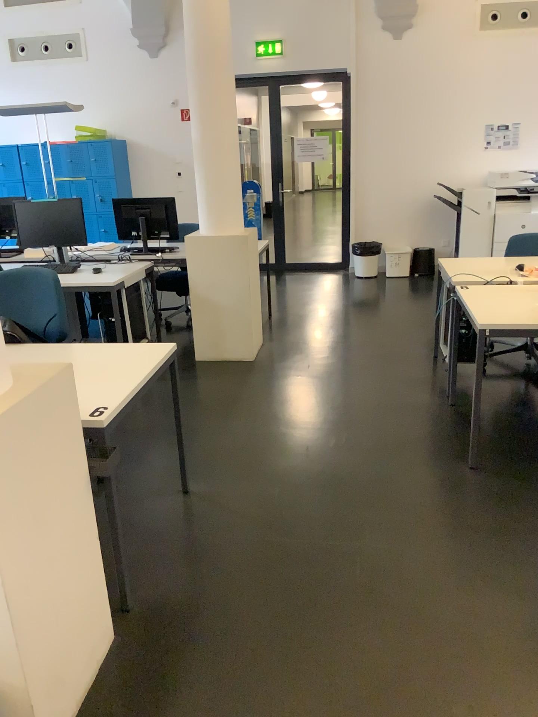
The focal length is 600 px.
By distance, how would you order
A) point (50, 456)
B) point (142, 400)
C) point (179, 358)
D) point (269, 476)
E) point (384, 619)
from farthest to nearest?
point (179, 358) → point (142, 400) → point (269, 476) → point (384, 619) → point (50, 456)

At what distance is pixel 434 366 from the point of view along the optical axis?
414cm

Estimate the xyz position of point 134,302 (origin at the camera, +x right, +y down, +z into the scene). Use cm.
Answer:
(-102, -37, 455)

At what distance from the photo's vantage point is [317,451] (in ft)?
10.3

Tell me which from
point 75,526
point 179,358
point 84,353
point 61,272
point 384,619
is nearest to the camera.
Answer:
point 75,526

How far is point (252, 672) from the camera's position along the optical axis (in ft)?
5.89

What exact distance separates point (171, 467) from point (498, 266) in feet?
7.79

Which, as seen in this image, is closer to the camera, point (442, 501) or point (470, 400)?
point (442, 501)

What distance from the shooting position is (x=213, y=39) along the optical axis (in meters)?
4.06

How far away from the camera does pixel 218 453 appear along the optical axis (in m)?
3.14

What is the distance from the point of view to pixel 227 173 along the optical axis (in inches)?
170

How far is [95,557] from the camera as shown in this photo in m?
1.85

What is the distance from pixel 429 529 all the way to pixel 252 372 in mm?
2099

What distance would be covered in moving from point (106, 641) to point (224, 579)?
47cm

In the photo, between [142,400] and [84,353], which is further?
[142,400]

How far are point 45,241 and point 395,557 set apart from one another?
11.9ft

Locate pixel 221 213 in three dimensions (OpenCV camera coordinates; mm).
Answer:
(-340, -1009, 4367)

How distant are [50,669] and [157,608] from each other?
546mm

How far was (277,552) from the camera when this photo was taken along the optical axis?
234cm

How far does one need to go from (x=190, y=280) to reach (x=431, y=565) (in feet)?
9.48

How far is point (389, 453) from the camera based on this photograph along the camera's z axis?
10.0 feet

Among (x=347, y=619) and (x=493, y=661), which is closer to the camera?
(x=493, y=661)

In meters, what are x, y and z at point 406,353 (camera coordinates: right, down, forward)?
(1.06, 0.02, 4.58)
